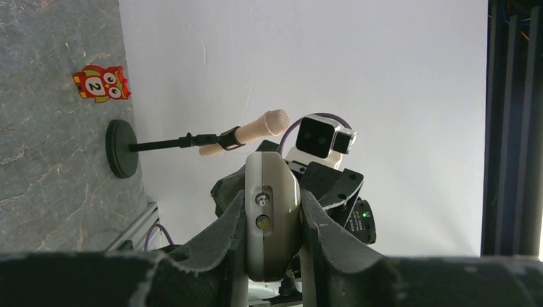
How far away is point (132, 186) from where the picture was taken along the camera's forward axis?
2.119 feet

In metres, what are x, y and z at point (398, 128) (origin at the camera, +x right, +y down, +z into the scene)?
(0.349, -0.068, 0.818)

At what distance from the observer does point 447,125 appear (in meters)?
0.827

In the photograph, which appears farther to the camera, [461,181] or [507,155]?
[507,155]

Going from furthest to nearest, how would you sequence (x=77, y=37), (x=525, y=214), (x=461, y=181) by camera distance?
(x=525, y=214)
(x=461, y=181)
(x=77, y=37)

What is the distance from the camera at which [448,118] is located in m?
0.824

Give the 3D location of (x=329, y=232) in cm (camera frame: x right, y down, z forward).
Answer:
(1.8, 2.5, 9.4)

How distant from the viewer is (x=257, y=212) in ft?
0.353

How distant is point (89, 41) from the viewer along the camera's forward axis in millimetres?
513

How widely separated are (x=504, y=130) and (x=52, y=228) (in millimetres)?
2445

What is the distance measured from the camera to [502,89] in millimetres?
1951

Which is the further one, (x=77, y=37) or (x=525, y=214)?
(x=525, y=214)

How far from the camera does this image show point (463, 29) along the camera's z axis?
0.792 meters

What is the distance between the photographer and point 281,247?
4.19 inches

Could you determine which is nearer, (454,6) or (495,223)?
(454,6)

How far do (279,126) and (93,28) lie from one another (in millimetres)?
365

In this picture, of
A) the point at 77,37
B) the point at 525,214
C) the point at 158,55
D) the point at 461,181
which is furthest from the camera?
the point at 525,214

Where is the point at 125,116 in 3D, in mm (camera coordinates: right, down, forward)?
(-306, -77, 645)

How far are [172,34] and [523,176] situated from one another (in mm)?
2231

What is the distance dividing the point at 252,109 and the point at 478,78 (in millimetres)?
629

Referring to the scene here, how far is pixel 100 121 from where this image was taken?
0.529 metres

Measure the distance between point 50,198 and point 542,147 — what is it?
2395 millimetres

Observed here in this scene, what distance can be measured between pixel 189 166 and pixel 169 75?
0.232 m
